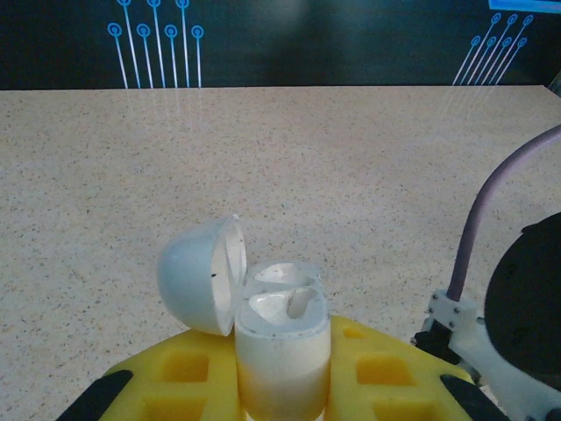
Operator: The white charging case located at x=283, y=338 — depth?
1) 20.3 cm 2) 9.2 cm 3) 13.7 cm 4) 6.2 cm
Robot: 4
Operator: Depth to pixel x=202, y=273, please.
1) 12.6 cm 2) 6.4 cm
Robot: 2
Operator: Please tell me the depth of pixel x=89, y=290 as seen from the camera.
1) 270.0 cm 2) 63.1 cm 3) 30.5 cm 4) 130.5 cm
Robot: 3
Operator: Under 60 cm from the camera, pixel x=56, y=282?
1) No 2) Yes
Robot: 2
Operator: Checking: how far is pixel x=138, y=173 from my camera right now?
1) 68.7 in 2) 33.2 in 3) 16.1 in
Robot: 3
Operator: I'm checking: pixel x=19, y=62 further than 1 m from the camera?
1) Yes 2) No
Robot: 2
